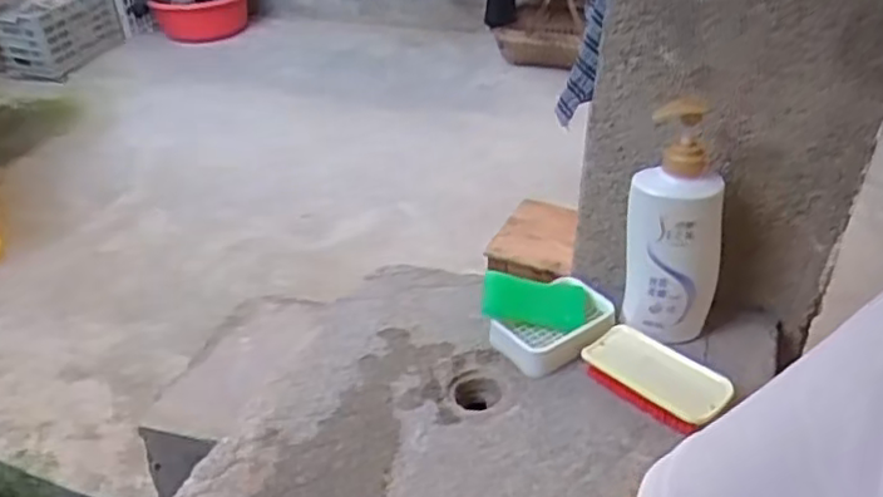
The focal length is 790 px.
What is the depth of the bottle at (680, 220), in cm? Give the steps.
Edges: (681, 97), (666, 343)
Real span across the view: about 24.0 cm
Span in the image = sqrt((681 - 666)^2 + (343 - 97)^2) = 246 px
Distance = focal length * real span / span in the image = 790 * 24.0 / 246 = 77.1 cm
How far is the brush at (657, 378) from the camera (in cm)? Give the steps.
Edges: (587, 345), (718, 415)
Real span across the view: about 14.1 cm
Span in the image = sqrt((718 - 587)^2 + (415 - 345)^2) = 149 px
Distance = focal length * real span / span in the image = 790 * 14.1 / 149 = 74.8 cm
